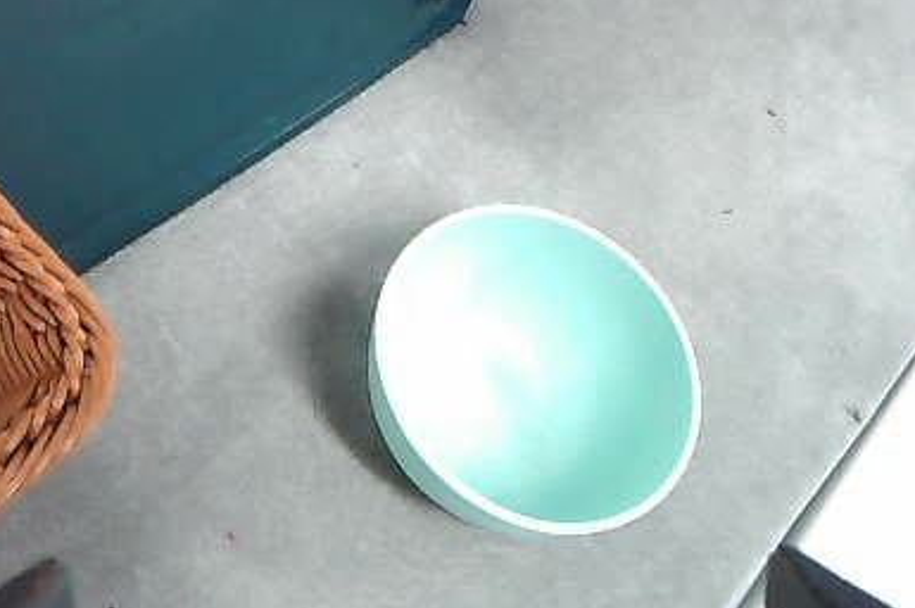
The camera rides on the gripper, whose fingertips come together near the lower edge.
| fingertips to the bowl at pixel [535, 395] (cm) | 31 |
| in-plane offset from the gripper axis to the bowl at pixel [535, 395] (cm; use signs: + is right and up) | 4, -10 |
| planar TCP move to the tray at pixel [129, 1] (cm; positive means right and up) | -12, 4 |
